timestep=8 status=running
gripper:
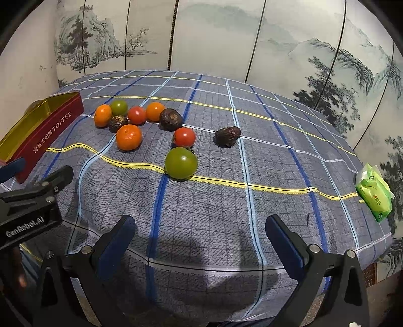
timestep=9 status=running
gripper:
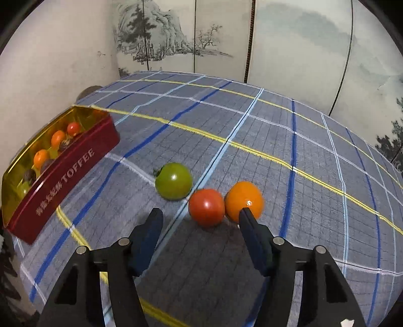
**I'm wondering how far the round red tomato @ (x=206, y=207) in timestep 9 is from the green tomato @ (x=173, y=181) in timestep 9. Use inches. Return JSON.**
{"result_in": 1.6}

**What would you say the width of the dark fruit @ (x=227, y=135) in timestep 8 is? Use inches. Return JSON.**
{"result_in": 1.6}

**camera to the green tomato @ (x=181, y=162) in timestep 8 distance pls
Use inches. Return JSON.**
{"result_in": 6.7}

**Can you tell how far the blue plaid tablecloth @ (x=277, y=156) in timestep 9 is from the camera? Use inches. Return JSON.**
{"result_in": 8.2}

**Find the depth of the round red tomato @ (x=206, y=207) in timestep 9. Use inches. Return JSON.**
{"result_in": 5.0}

